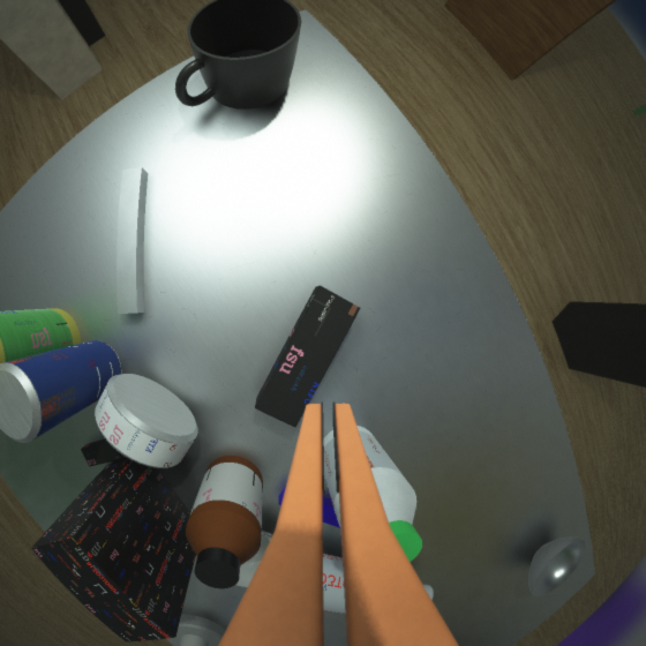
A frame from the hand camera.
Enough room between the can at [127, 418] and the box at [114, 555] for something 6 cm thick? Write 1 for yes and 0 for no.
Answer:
0
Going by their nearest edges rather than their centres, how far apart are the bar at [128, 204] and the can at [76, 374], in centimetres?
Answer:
Approximately 3 cm.
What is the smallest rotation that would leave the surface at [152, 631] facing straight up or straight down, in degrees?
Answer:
Approximately 0°.
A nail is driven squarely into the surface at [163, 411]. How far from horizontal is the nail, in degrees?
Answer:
Approximately 0°.
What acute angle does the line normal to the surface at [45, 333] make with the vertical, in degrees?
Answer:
Approximately 90°.
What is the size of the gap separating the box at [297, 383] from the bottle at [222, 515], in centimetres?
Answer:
Approximately 6 cm.
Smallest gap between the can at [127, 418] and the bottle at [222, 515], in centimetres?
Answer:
Approximately 3 cm.
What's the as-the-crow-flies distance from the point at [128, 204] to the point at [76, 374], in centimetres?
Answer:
Approximately 15 cm.
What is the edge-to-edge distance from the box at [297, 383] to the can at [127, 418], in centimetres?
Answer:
Approximately 5 cm.
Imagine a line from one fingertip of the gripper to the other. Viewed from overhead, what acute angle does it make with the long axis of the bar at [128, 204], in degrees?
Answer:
Approximately 89°.
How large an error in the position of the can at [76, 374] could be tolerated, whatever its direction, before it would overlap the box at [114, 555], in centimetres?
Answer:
Approximately 6 cm.
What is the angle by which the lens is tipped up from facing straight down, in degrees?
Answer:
Approximately 9°.
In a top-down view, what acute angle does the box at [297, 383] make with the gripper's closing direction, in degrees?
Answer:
Approximately 61°.
